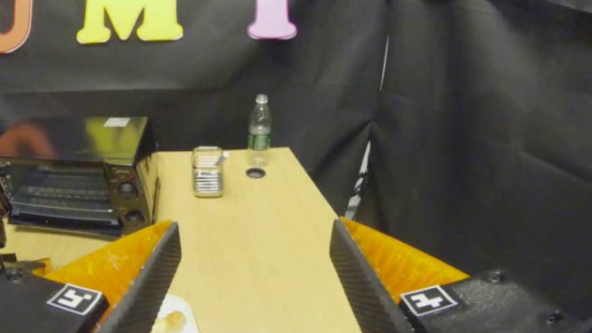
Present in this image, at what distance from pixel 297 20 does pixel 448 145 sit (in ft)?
2.28

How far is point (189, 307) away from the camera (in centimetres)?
41.2

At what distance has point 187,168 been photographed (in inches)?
30.89

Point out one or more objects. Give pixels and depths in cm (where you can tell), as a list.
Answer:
- small jar (207, 170): 70.5 cm
- water bottle (260, 127)
- oven (74, 178)

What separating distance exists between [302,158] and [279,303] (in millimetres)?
791

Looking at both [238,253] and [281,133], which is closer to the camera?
[238,253]

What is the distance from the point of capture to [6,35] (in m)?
0.51

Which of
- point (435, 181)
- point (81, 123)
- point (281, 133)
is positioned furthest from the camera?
point (281, 133)

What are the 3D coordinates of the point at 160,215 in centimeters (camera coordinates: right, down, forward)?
(-28.6, 13.1, 60.1)

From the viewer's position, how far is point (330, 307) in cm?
44.9

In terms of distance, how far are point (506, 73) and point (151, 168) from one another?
3.104 feet

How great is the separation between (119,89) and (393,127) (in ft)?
3.24

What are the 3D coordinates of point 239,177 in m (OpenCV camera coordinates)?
(-0.145, 0.035, 0.775)

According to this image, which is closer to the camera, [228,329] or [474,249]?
[228,329]

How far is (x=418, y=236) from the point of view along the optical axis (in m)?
1.03

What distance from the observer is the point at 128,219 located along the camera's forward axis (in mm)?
495

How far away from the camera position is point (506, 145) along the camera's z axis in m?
0.69

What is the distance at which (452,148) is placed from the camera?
865 millimetres
